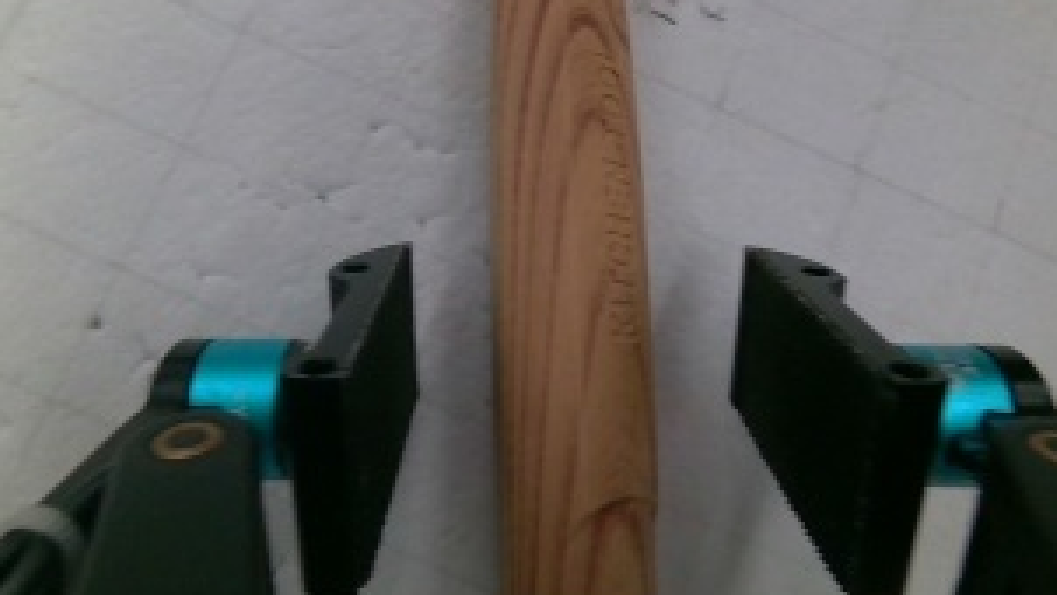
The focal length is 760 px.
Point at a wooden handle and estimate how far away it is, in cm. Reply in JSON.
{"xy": [568, 285], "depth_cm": 9.0}
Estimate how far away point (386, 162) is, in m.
0.111
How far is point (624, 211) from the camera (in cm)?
9.4
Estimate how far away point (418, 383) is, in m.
0.107
